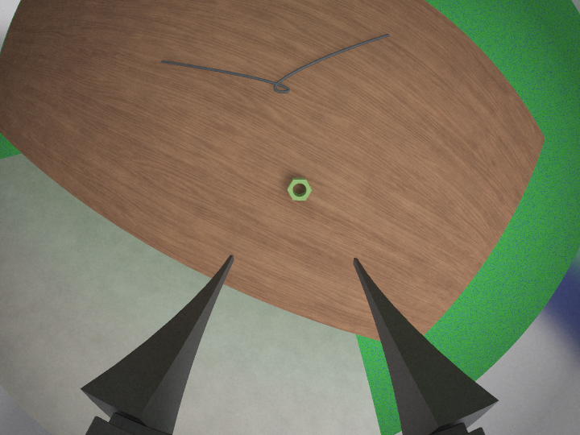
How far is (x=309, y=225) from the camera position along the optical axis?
1.515 feet

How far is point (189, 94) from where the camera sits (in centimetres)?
37.4

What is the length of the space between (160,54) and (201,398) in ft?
2.524

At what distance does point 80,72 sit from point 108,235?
58.7 cm

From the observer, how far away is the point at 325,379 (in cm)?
64.4

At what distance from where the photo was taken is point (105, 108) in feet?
1.218

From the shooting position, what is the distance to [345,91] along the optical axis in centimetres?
37.2

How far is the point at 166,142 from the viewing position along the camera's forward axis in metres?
0.405

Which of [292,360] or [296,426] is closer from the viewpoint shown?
[296,426]

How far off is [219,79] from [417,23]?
0.418 metres

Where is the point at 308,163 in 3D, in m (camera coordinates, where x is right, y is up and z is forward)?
(0.033, 0.098, 0.420)

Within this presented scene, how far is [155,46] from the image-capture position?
332mm

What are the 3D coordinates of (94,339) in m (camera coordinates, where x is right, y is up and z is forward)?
(-0.482, -0.301, 0.378)

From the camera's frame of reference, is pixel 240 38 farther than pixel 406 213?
No

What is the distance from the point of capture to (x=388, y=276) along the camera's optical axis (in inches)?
19.84

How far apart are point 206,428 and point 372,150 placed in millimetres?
694

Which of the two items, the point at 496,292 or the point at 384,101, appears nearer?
the point at 384,101
